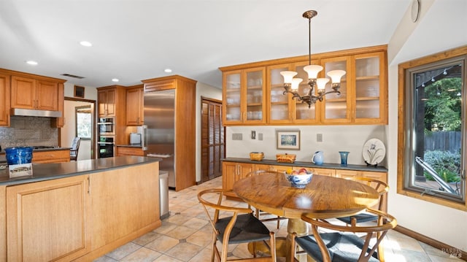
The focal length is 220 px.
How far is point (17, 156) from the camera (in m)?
1.863
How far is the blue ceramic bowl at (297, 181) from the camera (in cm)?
207.8
